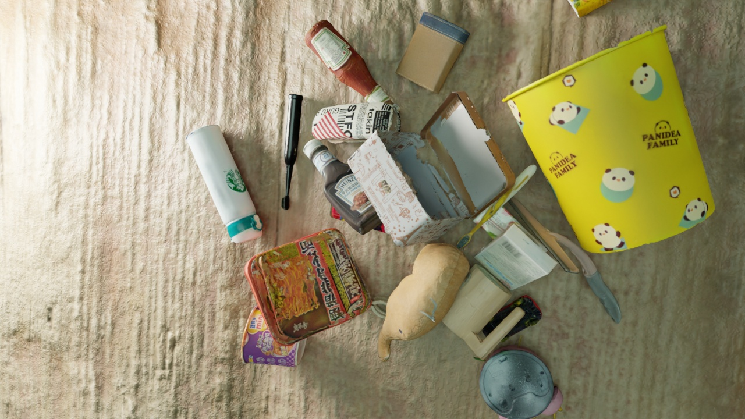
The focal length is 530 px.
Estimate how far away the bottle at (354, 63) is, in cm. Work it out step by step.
Opposite edges: (317, 22), (397, 109)
True size ≈ 20.6 cm
Size in pixels = √((397 - 317)² + (109 - 22)²) = 118 px
Depth = focal length × true size / size in pixels = 530 × 20.6 / 118 = 92.5 cm
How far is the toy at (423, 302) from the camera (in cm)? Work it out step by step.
Opposite edges: (457, 248), (381, 360)
True size ≈ 22.1 cm
Size in pixels = √((457 - 381)² + (360 - 248)²) = 135 px
Depth = focal length × true size / size in pixels = 530 × 22.1 / 135 = 86.8 cm
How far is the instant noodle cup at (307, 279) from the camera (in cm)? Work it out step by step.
Opposite edges: (258, 305), (356, 265)
True size ≈ 18.6 cm
Size in pixels = √((356 - 258)² + (305 - 265)²) = 106 px
Depth = focal length × true size / size in pixels = 530 × 18.6 / 106 = 93.0 cm
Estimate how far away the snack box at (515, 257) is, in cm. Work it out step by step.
Opposite edges: (494, 239), (539, 278)
True size ≈ 9.3 cm
Size in pixels = √((539 - 494)² + (278 - 239)²) = 60 px
Depth = focal length × true size / size in pixels = 530 × 9.3 / 60 = 82.2 cm
